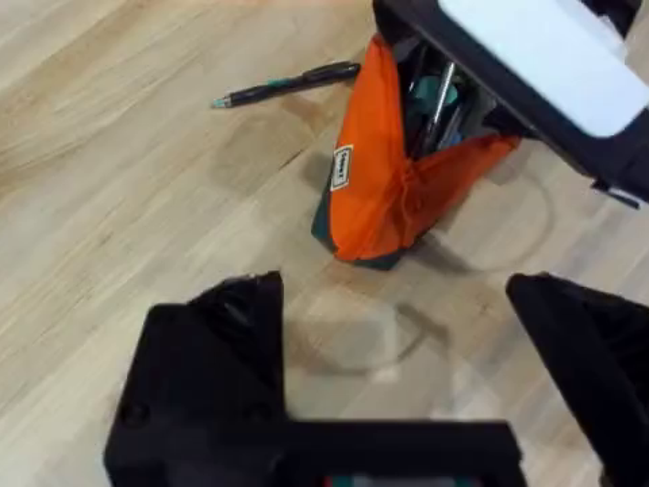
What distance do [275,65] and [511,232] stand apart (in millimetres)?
266

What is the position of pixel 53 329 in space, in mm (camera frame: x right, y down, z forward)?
(-218, 69, 379)

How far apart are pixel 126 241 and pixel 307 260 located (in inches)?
6.09

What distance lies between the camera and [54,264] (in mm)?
393

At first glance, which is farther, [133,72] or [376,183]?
[133,72]

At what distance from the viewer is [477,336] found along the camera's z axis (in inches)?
16.64

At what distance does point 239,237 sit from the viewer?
419mm

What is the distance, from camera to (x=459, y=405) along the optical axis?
405 millimetres

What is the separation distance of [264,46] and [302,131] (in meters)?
0.096

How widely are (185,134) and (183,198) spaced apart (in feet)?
0.201

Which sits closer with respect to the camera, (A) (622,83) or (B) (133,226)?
(A) (622,83)

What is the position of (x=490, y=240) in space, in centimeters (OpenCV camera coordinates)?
(14.5, -0.3, 44.8)

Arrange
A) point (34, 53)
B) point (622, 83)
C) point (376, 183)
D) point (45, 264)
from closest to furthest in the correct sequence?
point (622, 83) < point (376, 183) < point (45, 264) < point (34, 53)

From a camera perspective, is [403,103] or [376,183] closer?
[376,183]

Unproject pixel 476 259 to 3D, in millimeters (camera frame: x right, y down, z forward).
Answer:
(132, 14, 441)

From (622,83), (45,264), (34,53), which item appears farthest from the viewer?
(34,53)

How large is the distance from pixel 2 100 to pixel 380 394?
0.419 m

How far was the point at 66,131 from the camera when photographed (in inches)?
16.71

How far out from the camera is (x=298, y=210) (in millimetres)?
432

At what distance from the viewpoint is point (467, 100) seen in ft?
1.491

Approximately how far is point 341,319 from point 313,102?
204 millimetres

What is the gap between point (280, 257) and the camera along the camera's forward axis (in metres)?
0.419

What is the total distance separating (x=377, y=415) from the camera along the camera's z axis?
0.395 metres
